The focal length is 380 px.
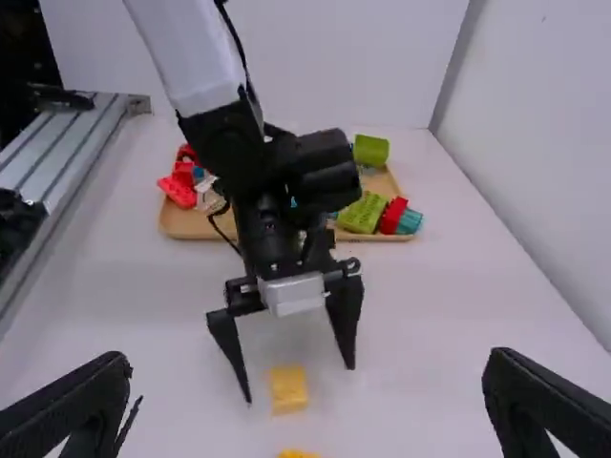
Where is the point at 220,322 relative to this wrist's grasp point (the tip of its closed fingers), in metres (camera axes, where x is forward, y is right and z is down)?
(0.206, -0.070, 0.037)

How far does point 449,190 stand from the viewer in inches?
27.30

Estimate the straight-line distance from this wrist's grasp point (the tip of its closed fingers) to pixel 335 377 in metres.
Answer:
0.309

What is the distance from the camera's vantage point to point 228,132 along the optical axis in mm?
287

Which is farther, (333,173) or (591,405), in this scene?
(333,173)

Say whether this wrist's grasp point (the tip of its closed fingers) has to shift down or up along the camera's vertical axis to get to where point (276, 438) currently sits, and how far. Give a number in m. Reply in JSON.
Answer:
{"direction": "down", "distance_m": 0.147}

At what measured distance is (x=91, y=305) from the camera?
412 millimetres

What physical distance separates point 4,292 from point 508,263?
63.1cm

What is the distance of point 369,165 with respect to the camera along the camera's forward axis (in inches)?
27.11

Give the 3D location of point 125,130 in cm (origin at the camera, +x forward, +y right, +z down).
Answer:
(72.3, -35.2, -20.1)

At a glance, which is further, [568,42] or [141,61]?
[141,61]

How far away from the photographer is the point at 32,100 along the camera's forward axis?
0.667m

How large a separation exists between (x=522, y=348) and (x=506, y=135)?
0.398 metres

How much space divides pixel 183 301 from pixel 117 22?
0.561m

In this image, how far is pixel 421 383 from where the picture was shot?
38.7 cm

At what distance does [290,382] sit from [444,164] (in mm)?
584

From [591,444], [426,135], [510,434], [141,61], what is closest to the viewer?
[591,444]

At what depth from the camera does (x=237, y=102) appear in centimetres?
27.5

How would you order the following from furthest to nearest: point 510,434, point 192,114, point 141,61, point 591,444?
1. point 141,61
2. point 192,114
3. point 510,434
4. point 591,444

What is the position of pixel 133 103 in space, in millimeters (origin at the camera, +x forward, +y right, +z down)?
(756, -353, -265)

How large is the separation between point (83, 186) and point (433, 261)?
528 millimetres

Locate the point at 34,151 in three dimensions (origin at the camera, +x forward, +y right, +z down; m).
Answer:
(0.563, -0.413, -0.125)

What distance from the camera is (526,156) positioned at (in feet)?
2.019

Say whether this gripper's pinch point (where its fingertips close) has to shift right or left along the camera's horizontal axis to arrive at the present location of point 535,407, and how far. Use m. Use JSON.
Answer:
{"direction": "right", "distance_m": 0.046}

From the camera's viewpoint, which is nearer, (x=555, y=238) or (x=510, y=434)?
(x=510, y=434)

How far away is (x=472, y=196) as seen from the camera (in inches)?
27.10

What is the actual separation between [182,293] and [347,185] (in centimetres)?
23.7
